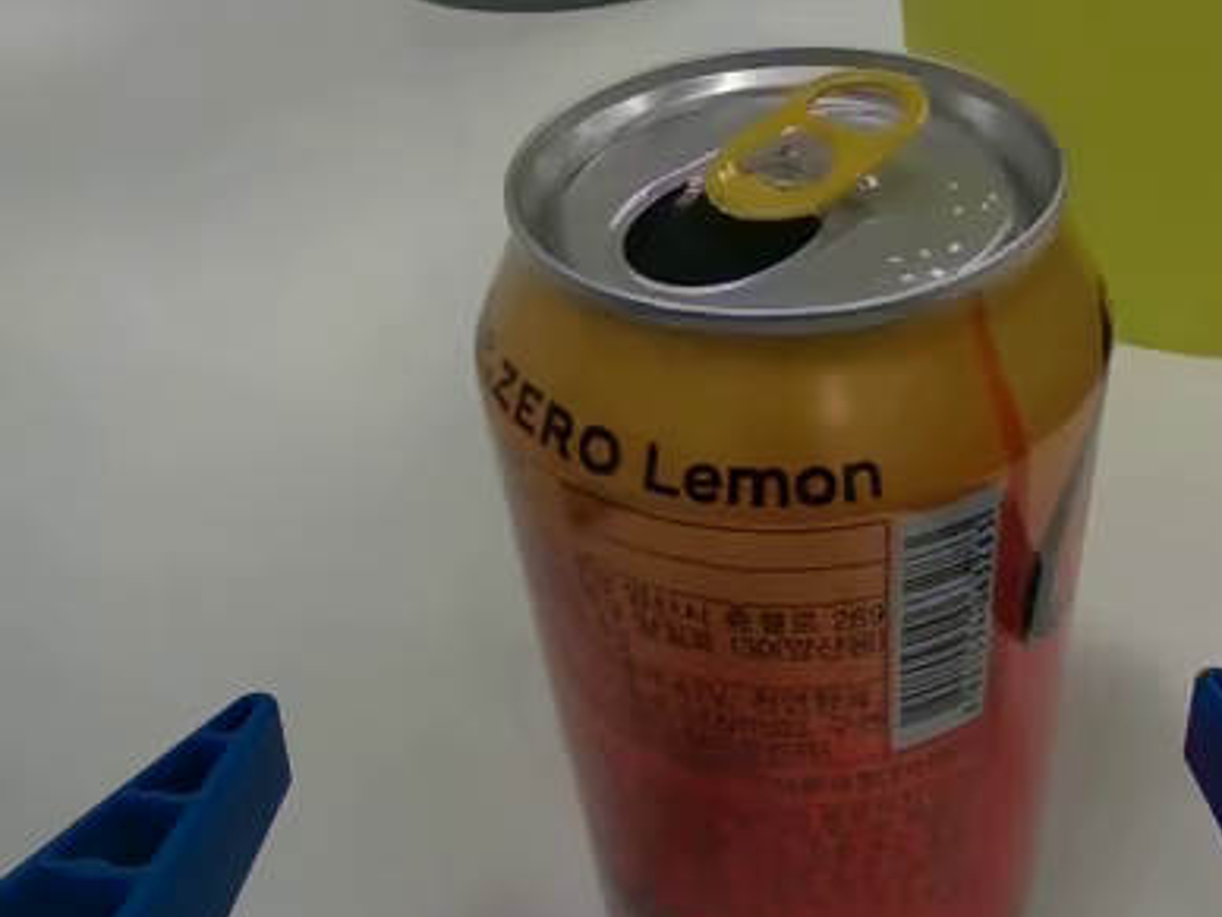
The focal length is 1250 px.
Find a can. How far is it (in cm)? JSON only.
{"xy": [795, 445], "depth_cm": 10.5}
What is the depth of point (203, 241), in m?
0.37
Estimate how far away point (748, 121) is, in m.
0.13
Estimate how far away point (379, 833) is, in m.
0.20
